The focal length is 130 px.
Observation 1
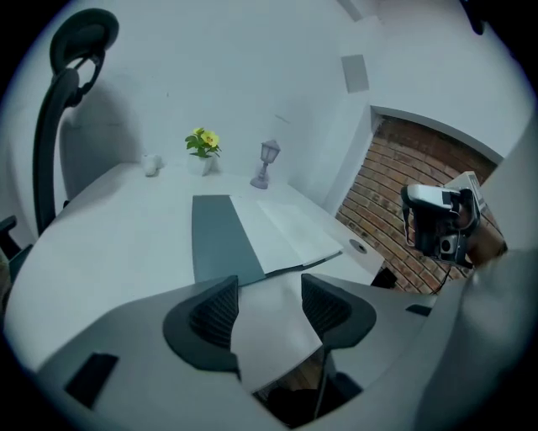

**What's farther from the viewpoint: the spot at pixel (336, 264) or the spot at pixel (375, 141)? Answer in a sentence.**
That would be the spot at pixel (375, 141).

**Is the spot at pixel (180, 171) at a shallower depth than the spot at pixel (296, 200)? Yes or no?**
Yes.

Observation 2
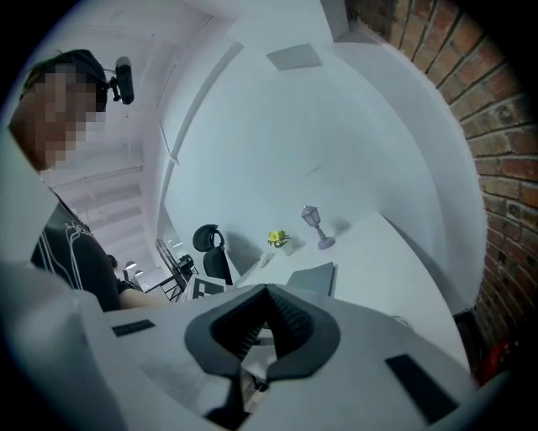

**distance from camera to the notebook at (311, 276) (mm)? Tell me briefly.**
Around 338mm.

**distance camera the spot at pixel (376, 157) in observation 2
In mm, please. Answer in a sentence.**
The depth is 389mm.

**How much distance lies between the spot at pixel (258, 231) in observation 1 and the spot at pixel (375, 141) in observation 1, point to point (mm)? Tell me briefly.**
Straight line: 931mm.

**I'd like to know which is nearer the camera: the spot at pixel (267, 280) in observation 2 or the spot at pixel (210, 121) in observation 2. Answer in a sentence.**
It's the spot at pixel (267, 280) in observation 2.

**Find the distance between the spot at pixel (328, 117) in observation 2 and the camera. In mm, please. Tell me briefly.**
432mm, roughly.

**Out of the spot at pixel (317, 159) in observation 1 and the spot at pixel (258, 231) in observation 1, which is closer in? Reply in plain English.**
The spot at pixel (258, 231) in observation 1, by the look of it.

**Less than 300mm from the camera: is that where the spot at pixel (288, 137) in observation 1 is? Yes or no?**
No.

